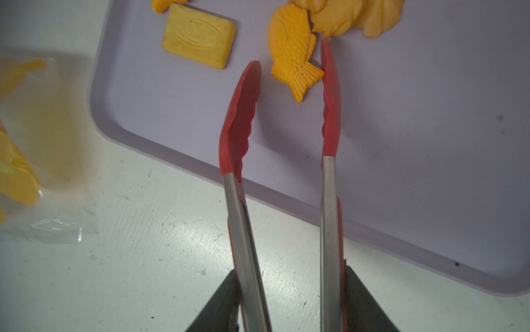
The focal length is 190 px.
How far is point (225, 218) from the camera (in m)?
0.167
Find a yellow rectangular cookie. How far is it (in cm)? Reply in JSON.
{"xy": [199, 36], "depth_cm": 14.8}
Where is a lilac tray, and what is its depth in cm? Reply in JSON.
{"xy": [401, 144], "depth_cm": 14.6}
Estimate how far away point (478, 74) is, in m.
0.137
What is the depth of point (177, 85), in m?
0.166
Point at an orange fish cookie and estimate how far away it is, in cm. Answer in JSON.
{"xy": [292, 51], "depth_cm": 13.7}
